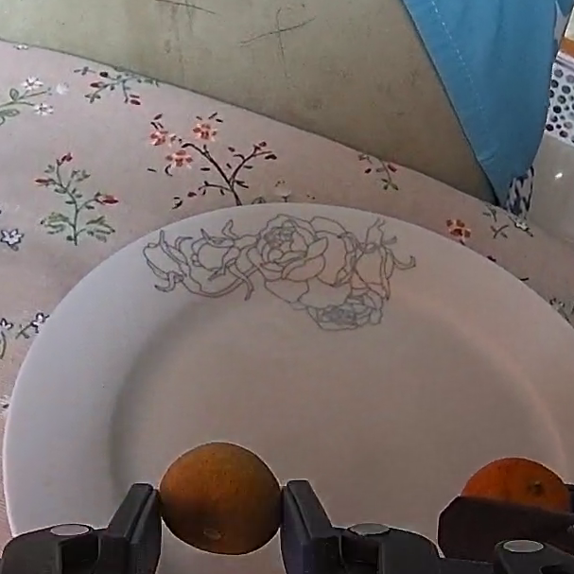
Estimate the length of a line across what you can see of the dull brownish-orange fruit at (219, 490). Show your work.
Real size ≈ 2.3 cm
Opposite edges: (219, 443), (219, 554)
Apparent size = 554 − 443 = 111 px
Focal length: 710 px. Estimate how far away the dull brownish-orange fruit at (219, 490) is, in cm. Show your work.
Depth = focal length × real size ÷ apparent size = 710 × 2.3 ÷ 111 = 14.7 cm
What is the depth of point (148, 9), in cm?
31.2
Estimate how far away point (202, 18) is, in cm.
30.5
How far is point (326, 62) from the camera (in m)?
0.296
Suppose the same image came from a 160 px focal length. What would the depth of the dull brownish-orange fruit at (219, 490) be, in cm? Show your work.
Depth = focal length × real size ÷ apparent size = 160 × 2.3 ÷ 111 = 3.3 cm
